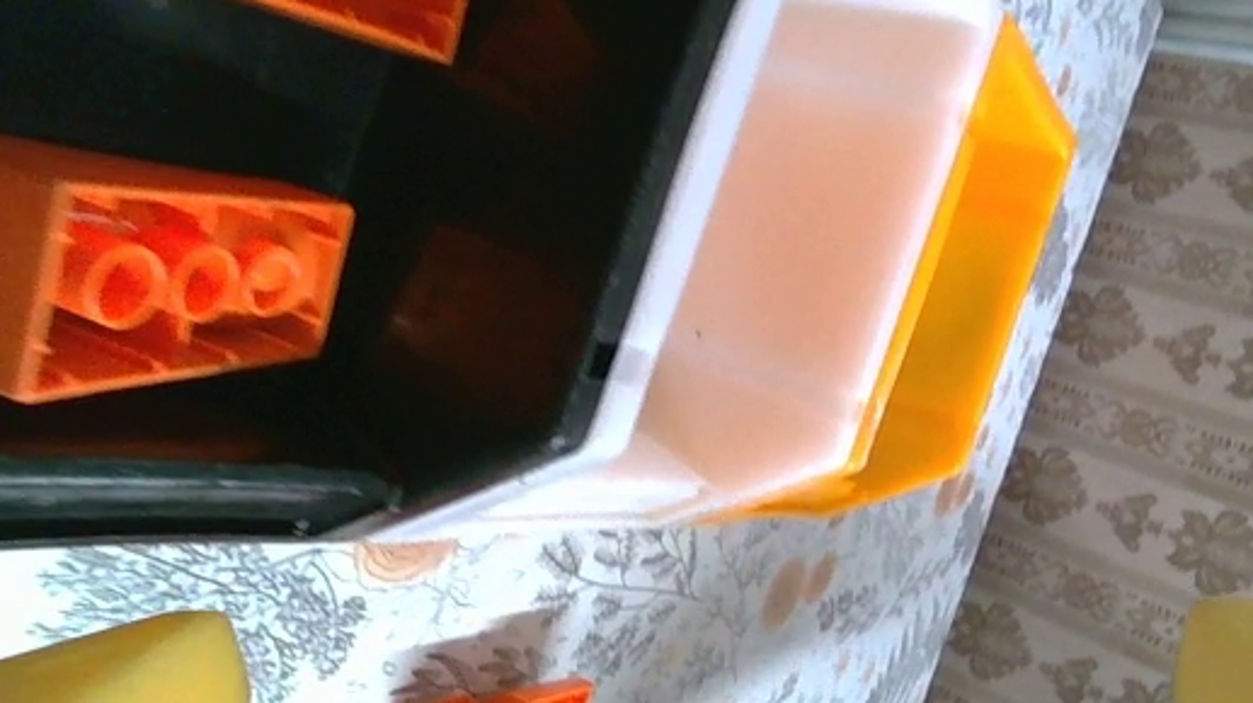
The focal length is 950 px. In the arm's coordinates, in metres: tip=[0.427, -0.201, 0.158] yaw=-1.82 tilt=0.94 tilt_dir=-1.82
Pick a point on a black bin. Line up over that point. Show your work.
Black bin: pixel (563, 35)
Spot straight below the gripper: (168, 351)
Error right in the picture ≈ 0.071 m
Error up in the picture ≈ 0.042 m
Picture right, in the arm's axes = (cos(yaw), sin(yaw)) = (cos(-1.82), sin(-1.82)) = (-0.247, -0.969)
Picture up, in the arm's axes = (-sin(yaw), cos(yaw)) = (0.969, -0.247)
Move = error right * picture right + error up * picture up = 0.071 * (-0.247, -0.969) + 0.042 * (0.969, -0.247) = (0.023, -0.079) m
Goal = tip + move = (0.427, -0.201) + (0.023, -0.079) = (0.450, -0.280) m
Distance to move = sqrt(0.023^2 + (-0.079)^2) = 0.082 m
Lined up already (within 0.02 m)? 0.082 >= 0.02, so no
